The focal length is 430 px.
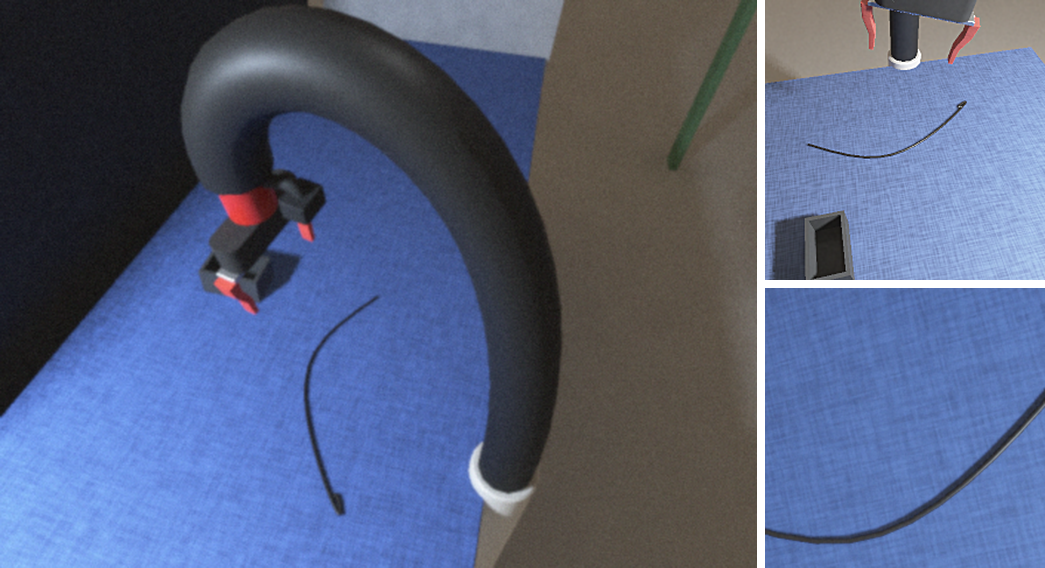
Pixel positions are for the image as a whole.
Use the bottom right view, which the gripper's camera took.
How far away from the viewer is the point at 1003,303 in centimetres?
36.9

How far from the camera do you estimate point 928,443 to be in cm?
36.3

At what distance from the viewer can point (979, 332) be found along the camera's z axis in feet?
1.208

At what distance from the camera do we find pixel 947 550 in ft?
1.162

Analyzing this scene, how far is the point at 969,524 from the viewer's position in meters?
0.355

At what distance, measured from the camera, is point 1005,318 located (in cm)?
36.8

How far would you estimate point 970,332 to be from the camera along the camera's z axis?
369 millimetres

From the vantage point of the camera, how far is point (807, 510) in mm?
364
